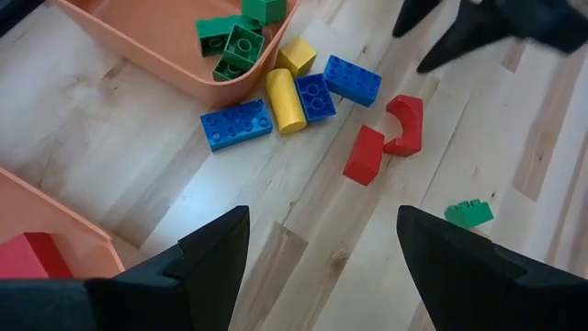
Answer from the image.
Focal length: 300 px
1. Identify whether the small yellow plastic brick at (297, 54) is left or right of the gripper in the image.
left
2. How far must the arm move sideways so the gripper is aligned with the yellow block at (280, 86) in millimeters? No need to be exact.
left: 27
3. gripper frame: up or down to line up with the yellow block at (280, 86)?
up
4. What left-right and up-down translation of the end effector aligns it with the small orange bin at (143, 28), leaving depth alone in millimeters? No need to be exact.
left: 173; up: 88
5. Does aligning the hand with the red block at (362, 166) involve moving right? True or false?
true
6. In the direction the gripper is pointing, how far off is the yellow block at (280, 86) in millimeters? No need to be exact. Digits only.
213
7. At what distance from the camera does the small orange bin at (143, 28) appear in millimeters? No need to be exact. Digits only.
312
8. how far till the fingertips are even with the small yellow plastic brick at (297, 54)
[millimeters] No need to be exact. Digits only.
234
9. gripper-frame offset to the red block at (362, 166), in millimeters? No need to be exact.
right: 56; down: 47; forward: 189
